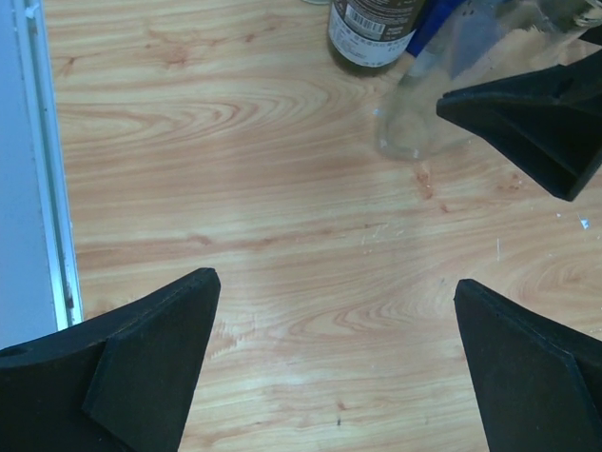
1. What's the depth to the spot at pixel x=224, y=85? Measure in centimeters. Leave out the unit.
38.4
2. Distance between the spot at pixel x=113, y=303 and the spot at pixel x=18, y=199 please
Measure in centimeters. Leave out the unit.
12.0
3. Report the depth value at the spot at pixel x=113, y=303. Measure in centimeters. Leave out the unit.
37.9
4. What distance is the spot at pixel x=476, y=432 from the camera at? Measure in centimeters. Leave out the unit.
37.6
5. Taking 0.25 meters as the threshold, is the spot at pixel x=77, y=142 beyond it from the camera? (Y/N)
Y
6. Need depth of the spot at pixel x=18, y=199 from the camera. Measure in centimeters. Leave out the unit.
37.4
